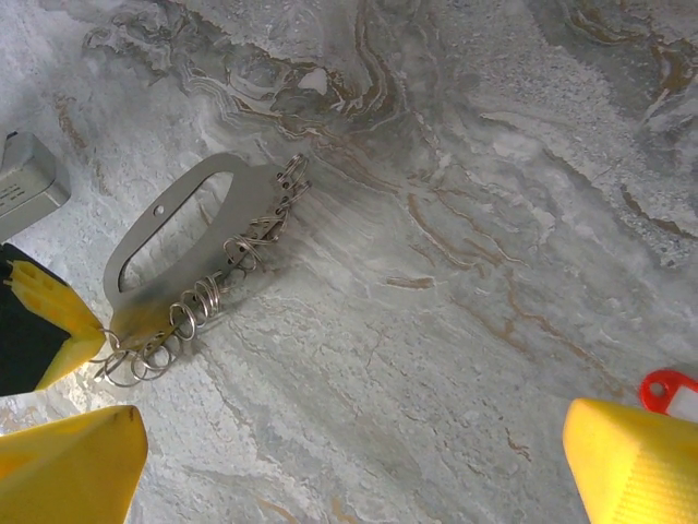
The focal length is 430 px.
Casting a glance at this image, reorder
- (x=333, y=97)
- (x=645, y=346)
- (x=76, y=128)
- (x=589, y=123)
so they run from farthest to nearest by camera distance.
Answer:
(x=76, y=128), (x=333, y=97), (x=589, y=123), (x=645, y=346)

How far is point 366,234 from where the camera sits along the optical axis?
0.774 ft

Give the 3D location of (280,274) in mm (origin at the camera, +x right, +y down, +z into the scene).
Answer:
(-40, 7, 243)

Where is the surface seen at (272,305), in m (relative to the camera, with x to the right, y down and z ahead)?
(-0.044, 0.024, 0.240)

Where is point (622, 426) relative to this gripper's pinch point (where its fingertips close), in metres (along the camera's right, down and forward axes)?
(0.048, -0.006, -0.017)

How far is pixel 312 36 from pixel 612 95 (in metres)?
0.187

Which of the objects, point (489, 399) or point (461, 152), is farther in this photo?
point (461, 152)

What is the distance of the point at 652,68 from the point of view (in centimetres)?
21.8

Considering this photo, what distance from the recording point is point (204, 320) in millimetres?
248

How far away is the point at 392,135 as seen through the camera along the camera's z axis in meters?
0.249

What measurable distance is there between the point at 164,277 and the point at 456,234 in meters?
0.177

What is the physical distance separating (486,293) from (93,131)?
12.04 inches

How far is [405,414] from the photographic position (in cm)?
20.5

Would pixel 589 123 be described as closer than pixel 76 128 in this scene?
Yes

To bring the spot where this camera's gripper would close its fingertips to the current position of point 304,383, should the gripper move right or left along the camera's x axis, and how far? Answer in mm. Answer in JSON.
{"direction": "left", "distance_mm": 25}

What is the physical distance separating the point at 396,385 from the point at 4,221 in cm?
19.0

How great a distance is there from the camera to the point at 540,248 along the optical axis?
0.685ft

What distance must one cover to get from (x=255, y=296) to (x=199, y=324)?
1.51 inches

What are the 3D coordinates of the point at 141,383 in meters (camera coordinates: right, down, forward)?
(-0.123, 0.071, 0.249)

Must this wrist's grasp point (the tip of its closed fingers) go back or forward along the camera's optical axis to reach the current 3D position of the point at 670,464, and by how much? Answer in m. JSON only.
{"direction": "back", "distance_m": 0.028}

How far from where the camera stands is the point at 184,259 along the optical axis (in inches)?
10.37

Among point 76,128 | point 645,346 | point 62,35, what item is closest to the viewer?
point 645,346

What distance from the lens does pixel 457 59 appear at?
0.250 meters

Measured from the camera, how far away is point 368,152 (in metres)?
0.250

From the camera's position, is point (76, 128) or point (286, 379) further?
point (76, 128)

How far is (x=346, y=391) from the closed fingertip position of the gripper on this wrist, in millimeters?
126

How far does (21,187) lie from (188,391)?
0.131m
